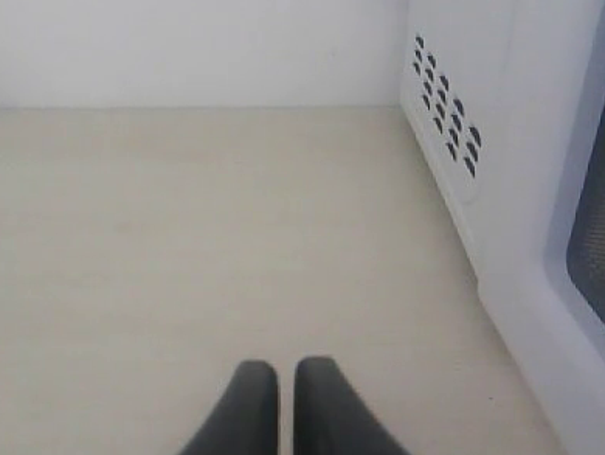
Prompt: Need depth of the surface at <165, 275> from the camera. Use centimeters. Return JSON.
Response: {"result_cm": 44.2}

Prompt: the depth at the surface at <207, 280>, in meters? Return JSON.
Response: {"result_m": 0.437}

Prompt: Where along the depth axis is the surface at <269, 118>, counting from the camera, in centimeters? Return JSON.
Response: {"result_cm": 63.5}

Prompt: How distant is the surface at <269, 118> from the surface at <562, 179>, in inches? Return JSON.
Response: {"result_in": 13.3}

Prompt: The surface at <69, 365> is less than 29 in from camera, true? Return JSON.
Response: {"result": true}

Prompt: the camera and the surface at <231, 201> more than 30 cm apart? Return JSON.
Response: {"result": true}

